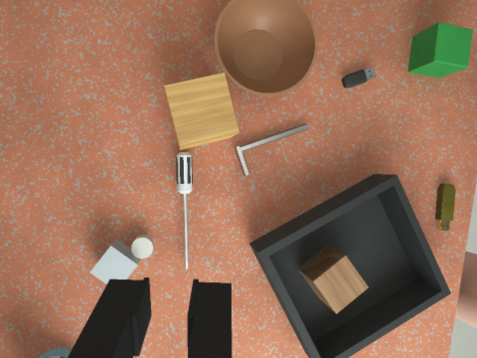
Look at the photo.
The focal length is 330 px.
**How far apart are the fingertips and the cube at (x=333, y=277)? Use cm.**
25.5

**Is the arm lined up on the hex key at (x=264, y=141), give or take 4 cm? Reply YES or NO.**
NO.

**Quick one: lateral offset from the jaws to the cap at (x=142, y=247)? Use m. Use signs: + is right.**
-0.066

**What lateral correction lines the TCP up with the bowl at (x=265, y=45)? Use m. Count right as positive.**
+0.057

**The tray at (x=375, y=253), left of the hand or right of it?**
right

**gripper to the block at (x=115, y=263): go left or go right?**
left

